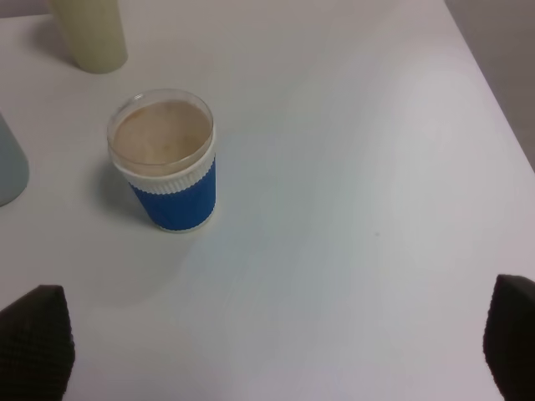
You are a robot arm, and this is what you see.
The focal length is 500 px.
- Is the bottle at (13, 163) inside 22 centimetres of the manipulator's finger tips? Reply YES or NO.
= NO
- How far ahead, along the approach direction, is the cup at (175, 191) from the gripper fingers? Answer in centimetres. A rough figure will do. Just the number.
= 22
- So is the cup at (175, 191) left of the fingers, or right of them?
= left
